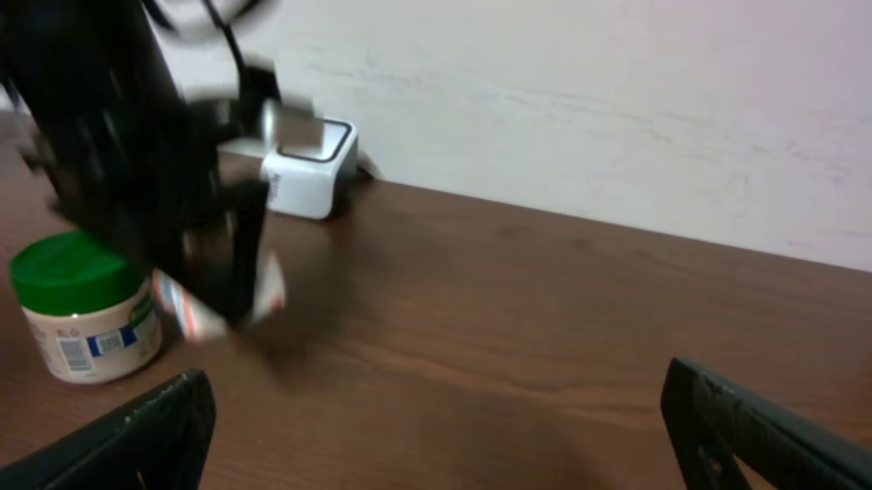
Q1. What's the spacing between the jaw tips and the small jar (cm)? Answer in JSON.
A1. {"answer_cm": 25.5}

